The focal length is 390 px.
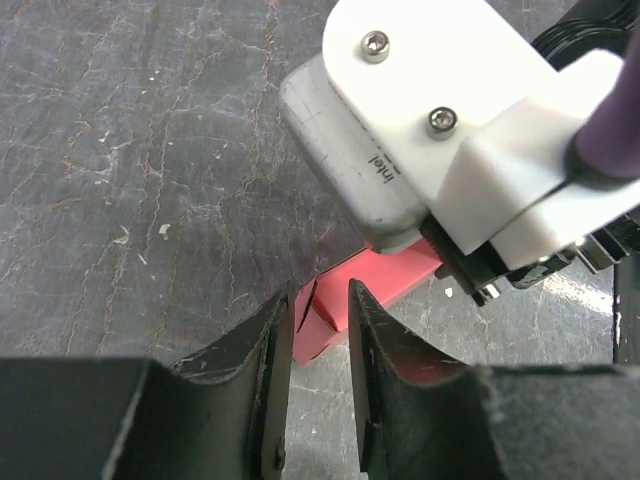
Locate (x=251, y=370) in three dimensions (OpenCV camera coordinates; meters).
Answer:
(-0.014, 0.024, 0.072)

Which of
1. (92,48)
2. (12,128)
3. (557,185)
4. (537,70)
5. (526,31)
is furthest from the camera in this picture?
(526,31)

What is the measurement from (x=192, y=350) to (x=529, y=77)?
0.220m

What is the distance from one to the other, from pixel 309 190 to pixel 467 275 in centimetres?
22.3

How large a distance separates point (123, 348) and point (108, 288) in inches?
1.44

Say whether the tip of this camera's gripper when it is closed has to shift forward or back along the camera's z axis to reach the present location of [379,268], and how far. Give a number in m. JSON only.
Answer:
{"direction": "forward", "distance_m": 0.038}

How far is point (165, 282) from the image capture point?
23.9 cm

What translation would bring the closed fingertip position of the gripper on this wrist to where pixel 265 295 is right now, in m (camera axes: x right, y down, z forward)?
(-0.037, 0.016, 0.103)

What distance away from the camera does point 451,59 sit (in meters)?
0.069

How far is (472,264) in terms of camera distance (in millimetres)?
69

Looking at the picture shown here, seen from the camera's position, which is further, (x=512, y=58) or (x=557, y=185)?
(x=512, y=58)

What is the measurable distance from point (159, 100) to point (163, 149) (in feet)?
0.132

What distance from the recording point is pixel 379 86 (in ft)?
0.234

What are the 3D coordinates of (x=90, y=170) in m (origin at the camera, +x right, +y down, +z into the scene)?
(-0.151, -0.045, 0.249)

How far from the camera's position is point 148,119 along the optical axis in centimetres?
27.1

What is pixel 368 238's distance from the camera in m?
0.079

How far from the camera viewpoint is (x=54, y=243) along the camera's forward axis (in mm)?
229

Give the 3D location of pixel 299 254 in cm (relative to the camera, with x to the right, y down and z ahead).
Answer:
(-1.8, 0.9, 26.8)

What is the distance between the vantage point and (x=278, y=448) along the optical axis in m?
0.099

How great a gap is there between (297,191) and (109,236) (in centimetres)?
12.5

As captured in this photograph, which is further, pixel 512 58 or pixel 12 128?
pixel 12 128

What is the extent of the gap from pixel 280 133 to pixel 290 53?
0.262 feet

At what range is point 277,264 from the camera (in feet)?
0.856

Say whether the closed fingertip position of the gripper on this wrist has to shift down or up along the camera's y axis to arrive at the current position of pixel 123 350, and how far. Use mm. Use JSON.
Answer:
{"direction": "down", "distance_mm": 43}

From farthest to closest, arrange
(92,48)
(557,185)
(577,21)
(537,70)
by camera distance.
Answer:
(92,48) > (577,21) > (537,70) > (557,185)

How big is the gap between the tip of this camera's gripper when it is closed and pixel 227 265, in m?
0.120

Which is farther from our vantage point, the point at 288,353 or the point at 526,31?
the point at 526,31
